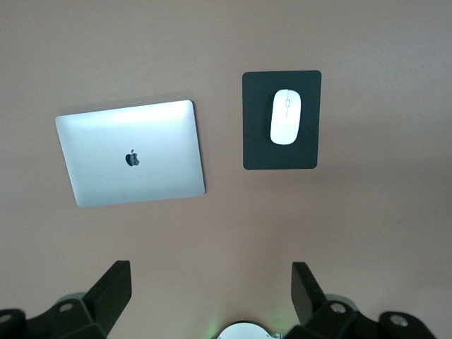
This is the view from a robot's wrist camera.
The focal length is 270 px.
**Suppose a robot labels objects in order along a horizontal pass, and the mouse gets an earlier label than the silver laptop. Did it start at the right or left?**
right

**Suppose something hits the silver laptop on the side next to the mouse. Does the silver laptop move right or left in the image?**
left

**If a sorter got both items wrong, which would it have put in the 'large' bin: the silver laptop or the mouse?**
the mouse

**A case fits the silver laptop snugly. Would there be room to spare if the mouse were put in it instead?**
yes

